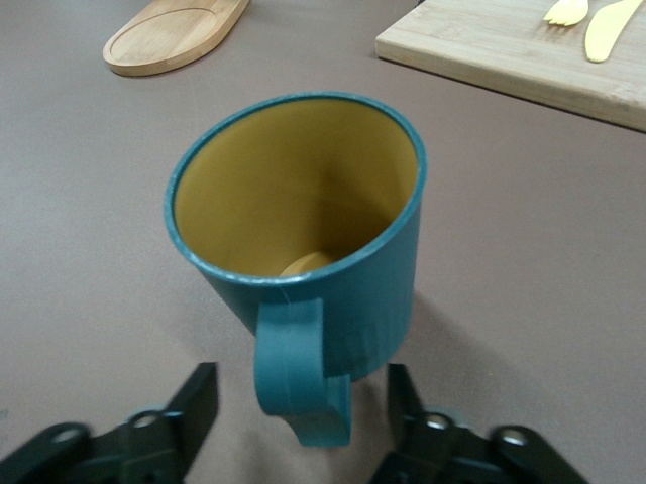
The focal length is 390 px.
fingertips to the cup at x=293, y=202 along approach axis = 2.4 cm.
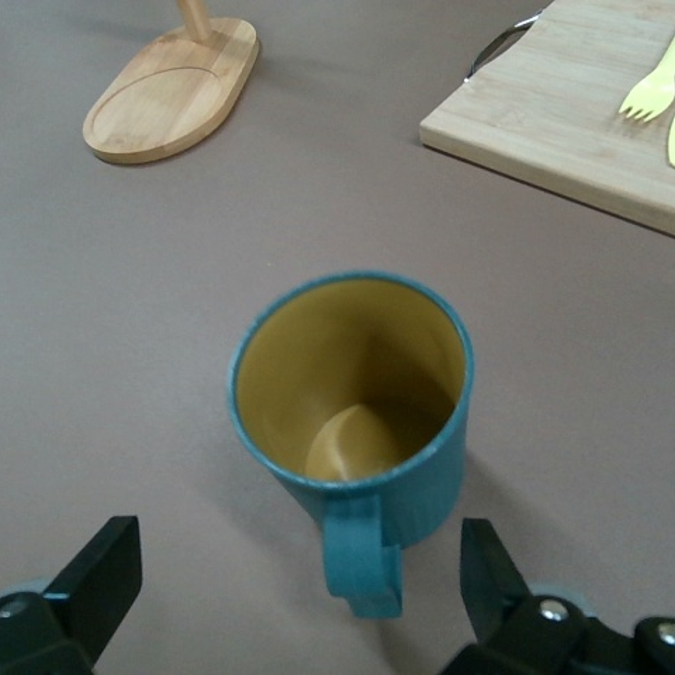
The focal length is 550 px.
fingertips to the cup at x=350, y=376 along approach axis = 9.2 cm.
